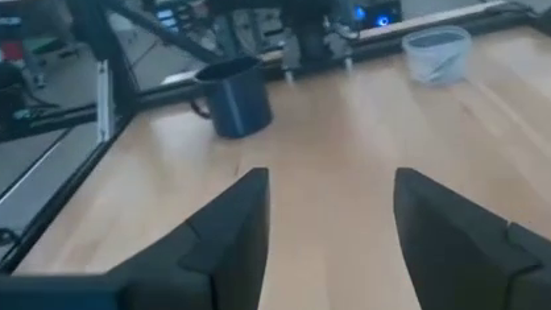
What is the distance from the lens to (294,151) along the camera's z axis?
0.538 m

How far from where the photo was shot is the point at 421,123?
51.3cm

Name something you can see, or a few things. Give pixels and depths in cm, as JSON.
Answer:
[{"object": "dark mug", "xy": [233, 95], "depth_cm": 58.5}]

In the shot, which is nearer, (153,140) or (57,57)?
(153,140)

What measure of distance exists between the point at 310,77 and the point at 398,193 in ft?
2.203

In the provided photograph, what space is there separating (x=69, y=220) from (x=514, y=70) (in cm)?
61.9

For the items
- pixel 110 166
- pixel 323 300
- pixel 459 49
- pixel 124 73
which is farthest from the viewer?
pixel 124 73

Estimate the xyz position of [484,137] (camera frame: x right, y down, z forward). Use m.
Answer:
(0.227, -0.019, 0.448)

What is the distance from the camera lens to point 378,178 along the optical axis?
0.437 m

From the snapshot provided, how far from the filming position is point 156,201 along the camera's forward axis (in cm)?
52.0

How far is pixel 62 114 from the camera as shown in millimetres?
858

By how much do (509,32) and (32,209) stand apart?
0.786 meters

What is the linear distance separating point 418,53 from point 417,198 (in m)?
0.548

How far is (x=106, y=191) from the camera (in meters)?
0.577

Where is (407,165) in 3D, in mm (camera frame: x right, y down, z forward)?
(140, 11, 443)

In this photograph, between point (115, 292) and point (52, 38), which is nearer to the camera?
point (115, 292)

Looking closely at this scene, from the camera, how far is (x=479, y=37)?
2.351 ft

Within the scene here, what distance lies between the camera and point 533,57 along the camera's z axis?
591 millimetres
